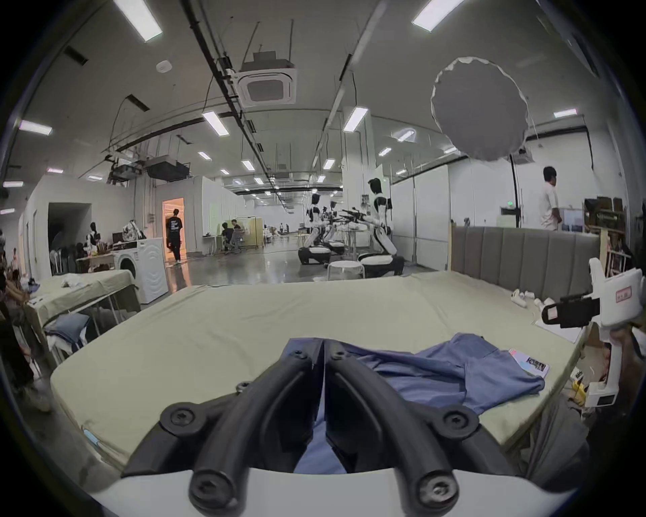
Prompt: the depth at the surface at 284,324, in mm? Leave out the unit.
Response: 643

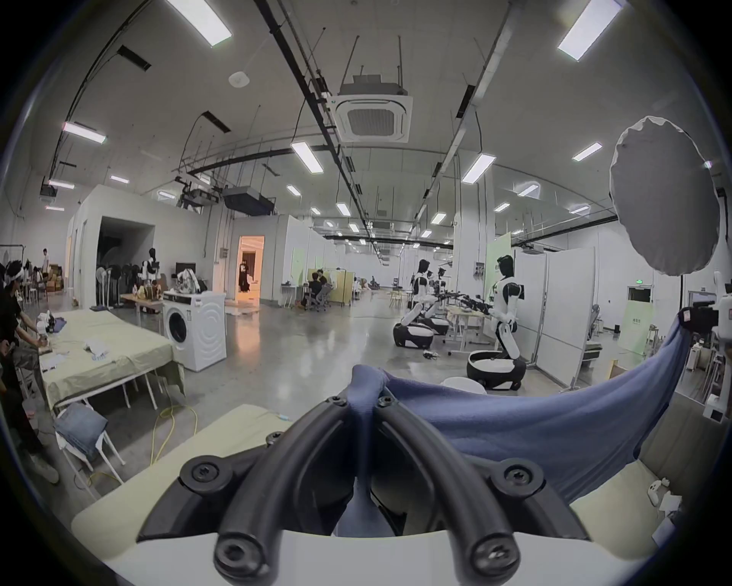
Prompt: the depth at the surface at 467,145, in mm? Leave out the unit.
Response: 4724

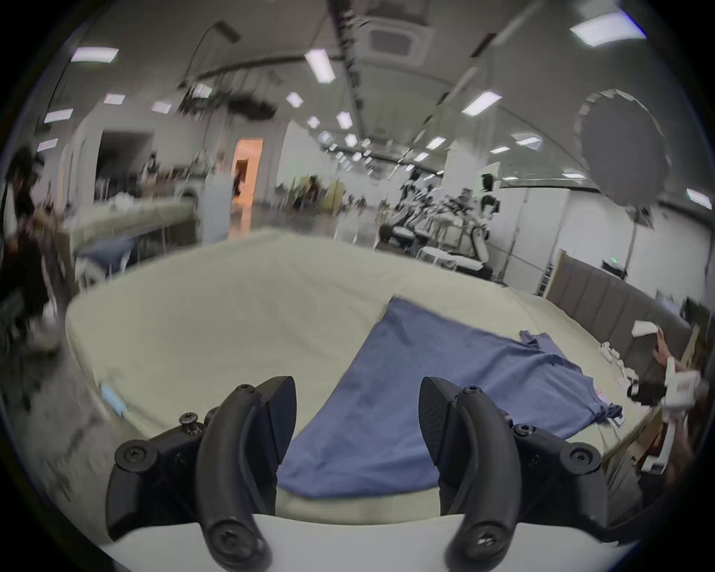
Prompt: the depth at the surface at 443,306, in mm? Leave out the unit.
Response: 621

